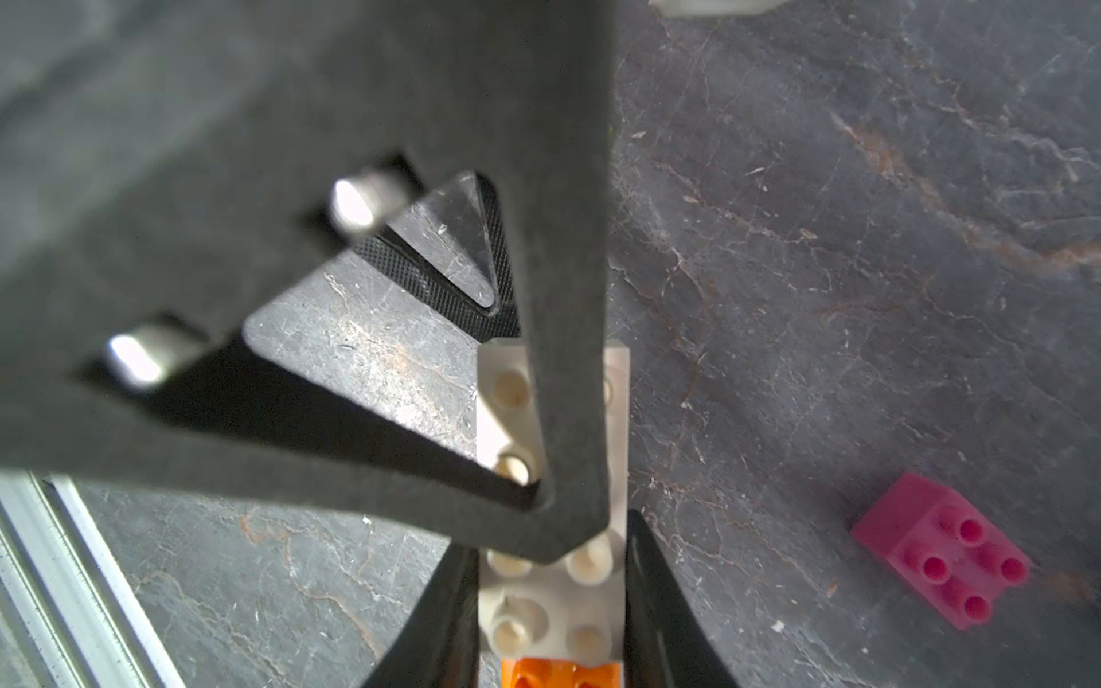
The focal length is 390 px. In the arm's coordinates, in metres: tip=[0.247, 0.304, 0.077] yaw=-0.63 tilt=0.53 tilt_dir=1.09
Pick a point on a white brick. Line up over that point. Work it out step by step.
White brick: pixel (554, 621)
Going straight down, the gripper lands at: (544, 552)
Error right in the image ~ 0.003 m
Error up in the image ~ -0.006 m
Image right, in the arm's axes = (cos(yaw), sin(yaw)) = (cos(-0.63), sin(-0.63)) = (0.808, -0.589)
Image up, in the arm's axes = (-sin(yaw), cos(yaw)) = (0.589, 0.808)
Move = error right * image right + error up * image up = 0.003 * (0.808, -0.589) + (-0.006) * (0.589, 0.808) = (-0.001, -0.007) m
Goal = tip + move = (0.247, 0.304) + (-0.001, -0.007) = (0.246, 0.297) m
Distance to move = sqrt((-0.001)**2 + (-0.007)**2) = 0.007 m
Lined up already (within 0.02 m)? 0.007 < 0.02, so yes
